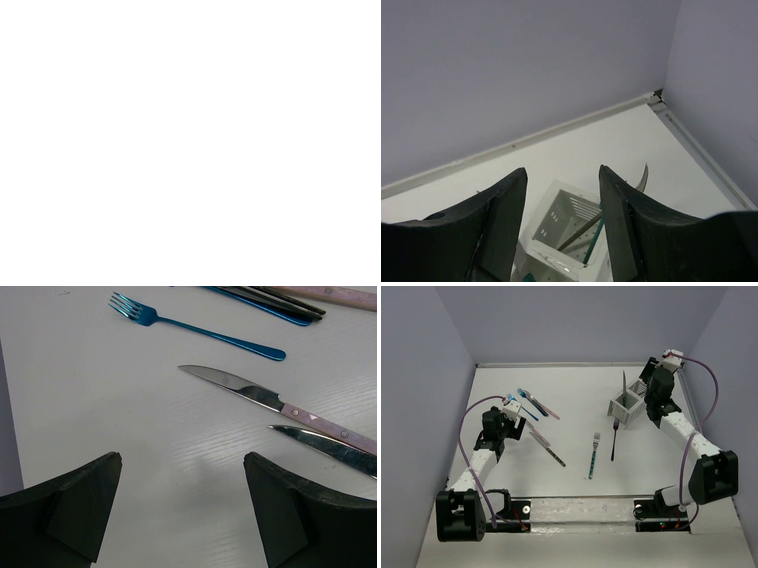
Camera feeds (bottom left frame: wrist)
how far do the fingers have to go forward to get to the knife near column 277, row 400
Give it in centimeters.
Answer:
8.4 cm
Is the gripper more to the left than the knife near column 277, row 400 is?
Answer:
Yes
